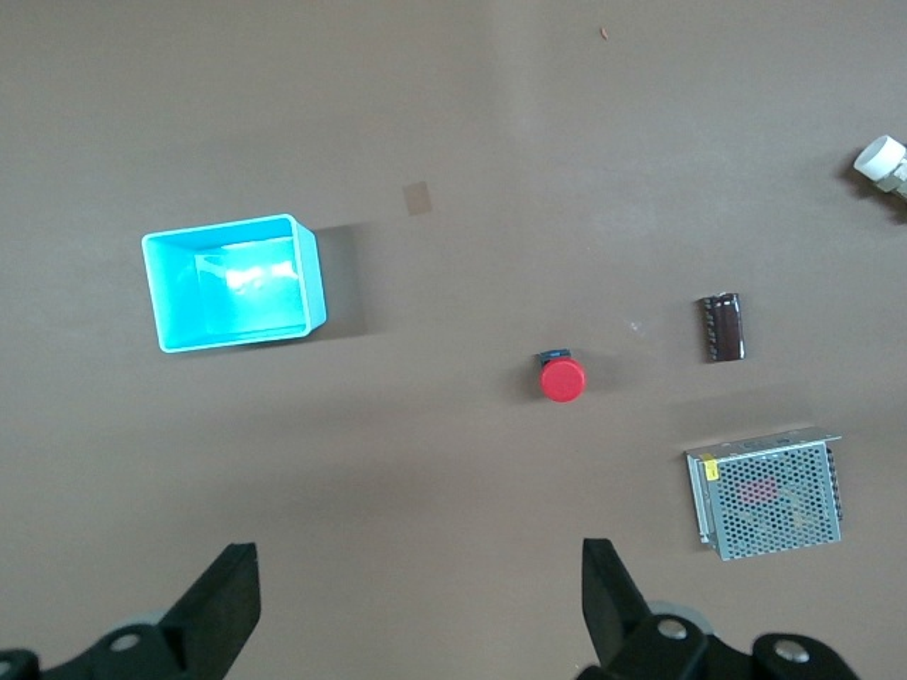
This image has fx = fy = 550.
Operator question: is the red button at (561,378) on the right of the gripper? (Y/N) Y
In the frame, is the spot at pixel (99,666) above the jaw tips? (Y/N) N
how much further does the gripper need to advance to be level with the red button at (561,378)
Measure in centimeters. 30.7 centimeters
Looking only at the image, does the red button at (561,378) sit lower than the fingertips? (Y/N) N
